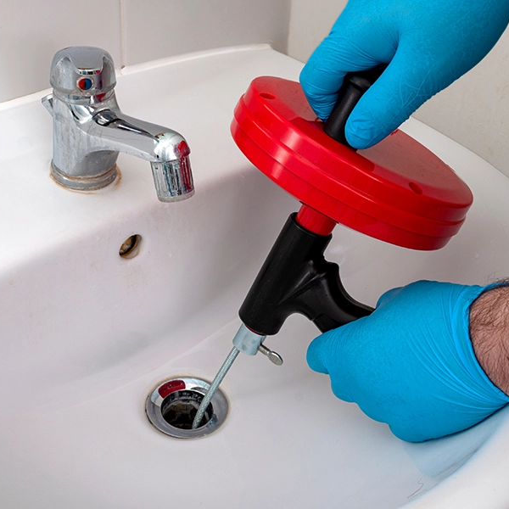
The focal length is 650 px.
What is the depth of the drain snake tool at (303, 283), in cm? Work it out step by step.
Opposite edges: (382, 69), (193, 428)
Physical span parallel to the image plane ≈ 27.6 cm
Apparent span = √((382 - 193)² + (428 - 69)²) = 406 px
Distance from the camera = focal length × physical span / apparent span = 650 × 27.6 / 406 = 44.2 cm
